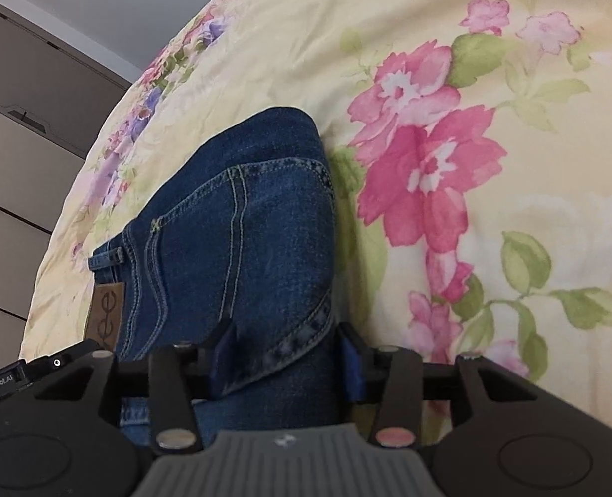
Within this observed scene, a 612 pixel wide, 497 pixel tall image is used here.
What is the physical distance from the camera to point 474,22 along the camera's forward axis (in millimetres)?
161

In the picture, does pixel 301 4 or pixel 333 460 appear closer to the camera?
pixel 333 460

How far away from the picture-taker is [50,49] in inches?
74.11

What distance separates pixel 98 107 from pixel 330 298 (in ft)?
8.80

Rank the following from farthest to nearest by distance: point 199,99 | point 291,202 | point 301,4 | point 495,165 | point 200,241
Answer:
point 199,99
point 301,4
point 200,241
point 291,202
point 495,165

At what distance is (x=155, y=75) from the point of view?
652 millimetres

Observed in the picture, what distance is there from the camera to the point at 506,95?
0.456 ft

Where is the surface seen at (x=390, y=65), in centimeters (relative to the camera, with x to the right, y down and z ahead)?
(5.0, -10.5, 19.4)

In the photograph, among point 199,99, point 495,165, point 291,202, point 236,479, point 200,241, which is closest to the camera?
point 236,479

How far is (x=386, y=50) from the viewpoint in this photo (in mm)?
200

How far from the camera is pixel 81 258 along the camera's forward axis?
48.6 cm

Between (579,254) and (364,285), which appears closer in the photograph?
(579,254)

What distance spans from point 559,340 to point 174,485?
114 mm

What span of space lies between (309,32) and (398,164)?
175mm

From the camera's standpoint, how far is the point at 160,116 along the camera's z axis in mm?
431

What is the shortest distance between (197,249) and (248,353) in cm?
8.1

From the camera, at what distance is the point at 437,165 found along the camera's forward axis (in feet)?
0.49

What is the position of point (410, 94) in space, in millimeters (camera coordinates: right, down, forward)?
(54, -79, 177)

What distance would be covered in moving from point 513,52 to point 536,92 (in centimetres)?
2.9

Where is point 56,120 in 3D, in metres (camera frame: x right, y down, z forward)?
(-1.624, -0.836, 1.941)

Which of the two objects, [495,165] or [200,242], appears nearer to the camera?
[495,165]

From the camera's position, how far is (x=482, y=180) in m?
0.14

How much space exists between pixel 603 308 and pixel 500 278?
0.04m
